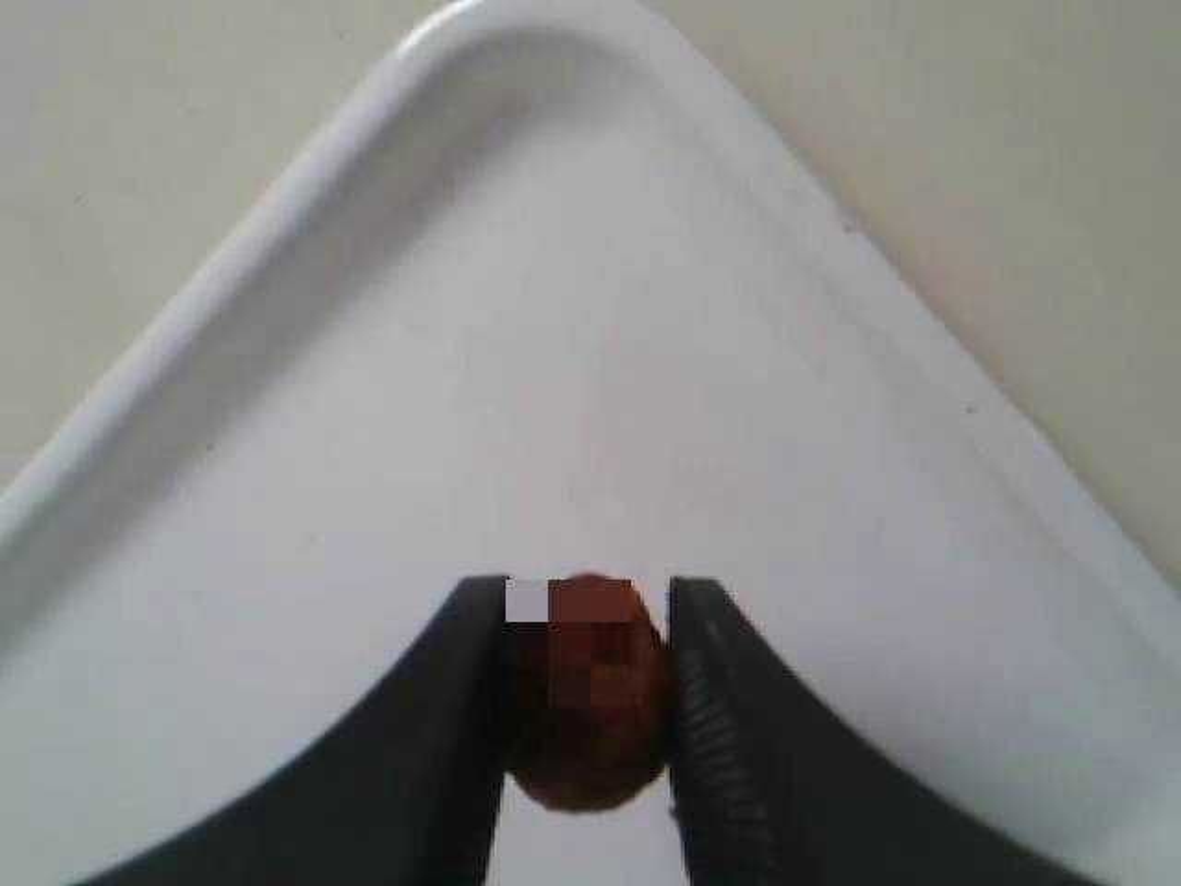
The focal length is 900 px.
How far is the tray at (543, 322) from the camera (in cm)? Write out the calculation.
Real span ≈ 17.3 cm
Opposite edges: (50, 442), (1045, 442)
Apparent span = 1045 - 50 = 995 px
Distance = focal length × real span / apparent span = 900 × 17.3 / 995 = 15.6 cm
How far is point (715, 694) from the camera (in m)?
0.089
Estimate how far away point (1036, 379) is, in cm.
13.9
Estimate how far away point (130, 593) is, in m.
0.183
